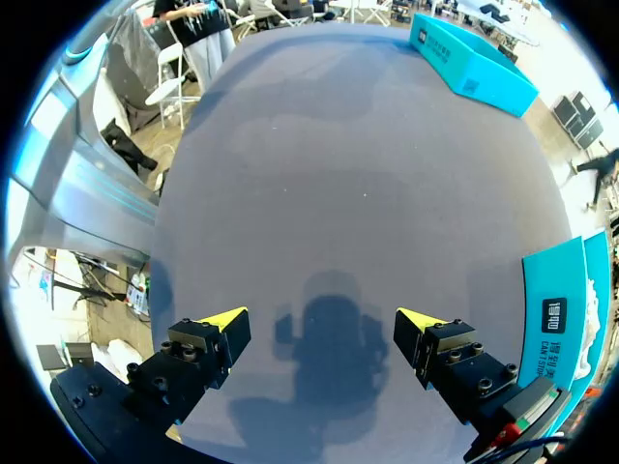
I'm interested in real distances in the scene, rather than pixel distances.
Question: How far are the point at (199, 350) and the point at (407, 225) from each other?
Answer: 25.6 centimetres or so.

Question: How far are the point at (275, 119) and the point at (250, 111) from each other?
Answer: 6.7 centimetres or so.

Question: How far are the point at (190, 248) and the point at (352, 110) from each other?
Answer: 35.6 centimetres or so.

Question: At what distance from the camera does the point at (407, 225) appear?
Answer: Roughly 25.1 centimetres.

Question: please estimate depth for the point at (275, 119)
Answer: Around 31.5 centimetres.

